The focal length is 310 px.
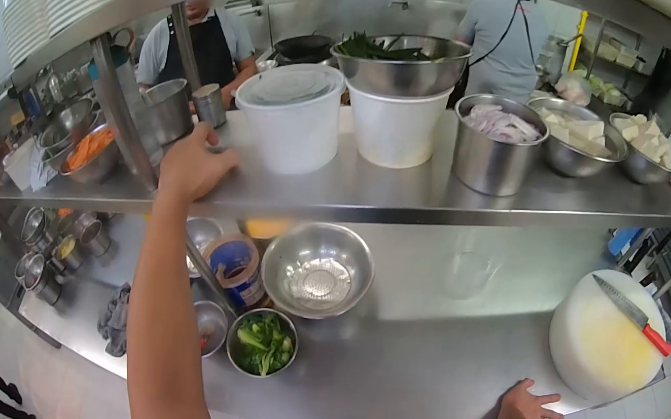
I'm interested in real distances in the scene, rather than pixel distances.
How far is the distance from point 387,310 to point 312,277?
20.7 cm

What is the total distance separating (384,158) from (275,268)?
1.448 feet

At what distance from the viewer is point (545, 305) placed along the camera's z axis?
26.91 inches

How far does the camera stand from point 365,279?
28.76 inches

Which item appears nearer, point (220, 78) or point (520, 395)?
point (520, 395)

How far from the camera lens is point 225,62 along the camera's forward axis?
122.0cm

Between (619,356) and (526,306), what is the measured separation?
0.316m

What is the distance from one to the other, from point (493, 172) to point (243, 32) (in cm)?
125.9

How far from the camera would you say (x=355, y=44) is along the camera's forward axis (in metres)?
0.381

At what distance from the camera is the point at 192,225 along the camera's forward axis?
2.918ft

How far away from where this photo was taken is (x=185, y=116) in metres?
0.526

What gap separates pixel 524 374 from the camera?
1.844 feet

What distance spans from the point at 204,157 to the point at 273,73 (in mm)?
156

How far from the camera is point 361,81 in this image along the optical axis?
33.6 centimetres

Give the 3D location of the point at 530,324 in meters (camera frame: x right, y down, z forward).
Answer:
(0.490, 0.301, 0.653)

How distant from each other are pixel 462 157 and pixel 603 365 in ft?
1.880

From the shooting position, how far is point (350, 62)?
12.85 inches

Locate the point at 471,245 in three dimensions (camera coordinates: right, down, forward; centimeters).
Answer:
(36.9, 10.0, 79.6)

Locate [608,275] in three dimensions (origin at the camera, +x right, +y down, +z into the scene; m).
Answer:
(0.724, 0.184, 0.592)
